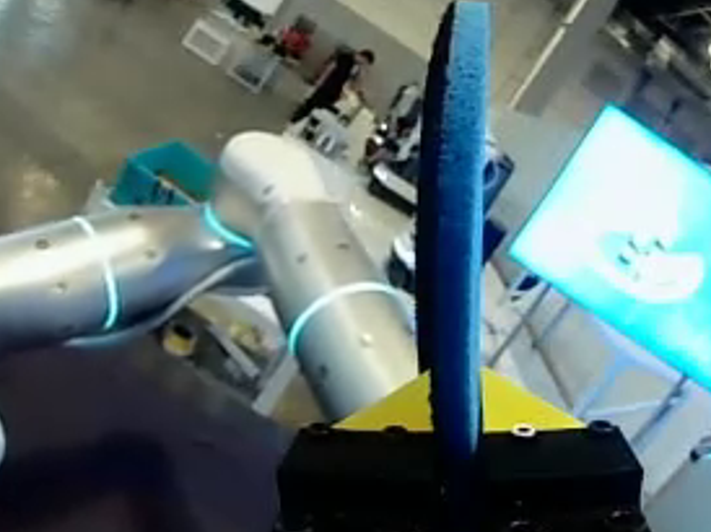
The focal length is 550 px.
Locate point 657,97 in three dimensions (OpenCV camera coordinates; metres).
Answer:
(4.602, -2.496, 7.191)

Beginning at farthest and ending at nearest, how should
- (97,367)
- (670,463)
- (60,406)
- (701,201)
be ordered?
(670,463), (701,201), (97,367), (60,406)

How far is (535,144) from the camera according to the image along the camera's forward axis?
18.529 ft

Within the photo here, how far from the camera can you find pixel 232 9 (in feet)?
25.614

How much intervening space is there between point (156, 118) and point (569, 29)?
18.068ft

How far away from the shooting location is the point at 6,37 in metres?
3.677

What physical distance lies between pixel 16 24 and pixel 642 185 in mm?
5117

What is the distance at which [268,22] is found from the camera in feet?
25.496

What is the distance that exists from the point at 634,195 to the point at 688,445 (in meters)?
2.012

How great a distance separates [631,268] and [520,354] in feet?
9.332

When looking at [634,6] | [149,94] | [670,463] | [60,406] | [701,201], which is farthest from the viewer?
[634,6]

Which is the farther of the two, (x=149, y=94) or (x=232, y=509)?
(x=149, y=94)

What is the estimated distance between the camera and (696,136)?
716.5 centimetres

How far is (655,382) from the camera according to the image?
2.937m

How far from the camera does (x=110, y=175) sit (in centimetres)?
330.3

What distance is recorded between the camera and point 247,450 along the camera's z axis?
3.315 ft

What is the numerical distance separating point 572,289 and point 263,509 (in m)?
1.361

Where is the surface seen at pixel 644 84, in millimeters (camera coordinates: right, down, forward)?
(4388, -2698, 7198)

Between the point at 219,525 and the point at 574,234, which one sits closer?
the point at 219,525

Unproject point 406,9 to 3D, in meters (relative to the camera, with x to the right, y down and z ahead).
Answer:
(0.686, -3.899, 7.712)

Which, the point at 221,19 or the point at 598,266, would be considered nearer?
the point at 598,266

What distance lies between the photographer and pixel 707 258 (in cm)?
161.8

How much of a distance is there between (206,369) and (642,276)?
1517 millimetres
